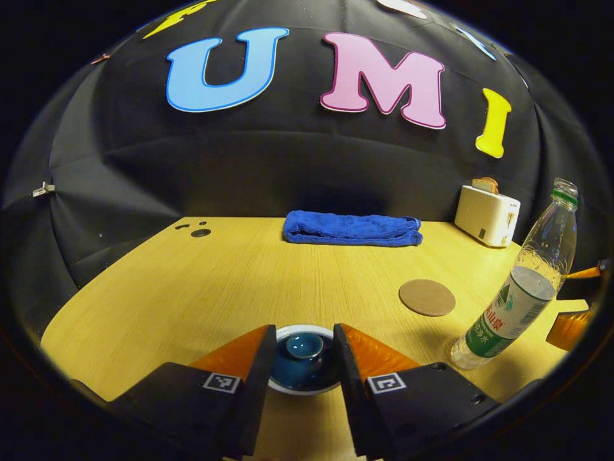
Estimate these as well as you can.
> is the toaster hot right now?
Can't tell its temperature from a photo.
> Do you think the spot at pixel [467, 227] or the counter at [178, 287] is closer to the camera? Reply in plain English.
Closer: the counter at [178, 287]
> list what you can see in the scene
A wooden table with a folded blue towel, a white toaster, a plastic bottle, a round brown coaster and a dark blue round item between the gripper fingers, with colorful letters on a black backdrop.
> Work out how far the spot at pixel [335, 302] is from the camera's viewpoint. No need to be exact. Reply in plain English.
Somewhere near 262 mm.
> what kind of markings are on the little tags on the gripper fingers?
black and white square marker patterns
